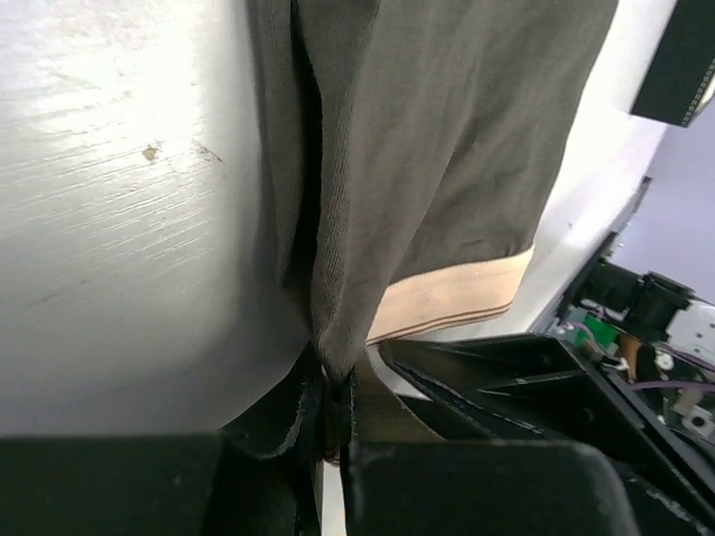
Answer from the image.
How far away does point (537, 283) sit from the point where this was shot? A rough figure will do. 42 cm
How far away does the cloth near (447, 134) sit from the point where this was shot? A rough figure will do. 14 cm
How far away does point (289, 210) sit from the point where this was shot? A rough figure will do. 11 cm
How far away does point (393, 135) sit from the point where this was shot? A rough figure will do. 12 cm
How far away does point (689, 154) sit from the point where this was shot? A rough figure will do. 74 cm
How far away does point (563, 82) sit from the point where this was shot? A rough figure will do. 19 cm
